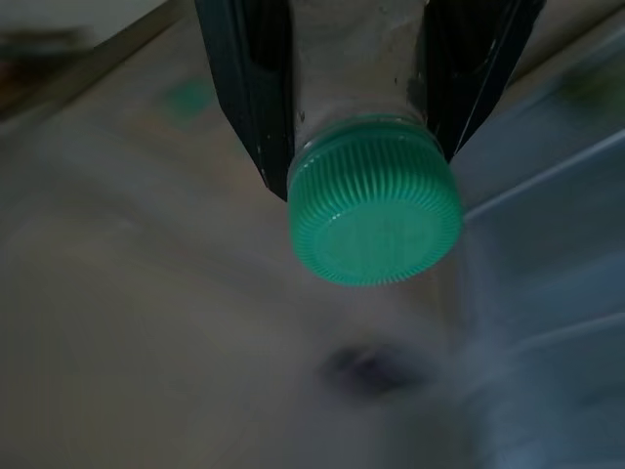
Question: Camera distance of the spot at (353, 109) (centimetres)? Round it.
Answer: 7 centimetres.

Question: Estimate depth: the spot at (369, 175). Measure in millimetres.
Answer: 62 millimetres.

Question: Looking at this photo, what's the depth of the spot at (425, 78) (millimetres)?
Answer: 72 millimetres.

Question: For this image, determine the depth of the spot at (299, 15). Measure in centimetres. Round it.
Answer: 7 centimetres.

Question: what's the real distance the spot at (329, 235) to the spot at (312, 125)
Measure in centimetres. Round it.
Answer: 2 centimetres.

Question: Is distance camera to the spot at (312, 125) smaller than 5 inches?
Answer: Yes.

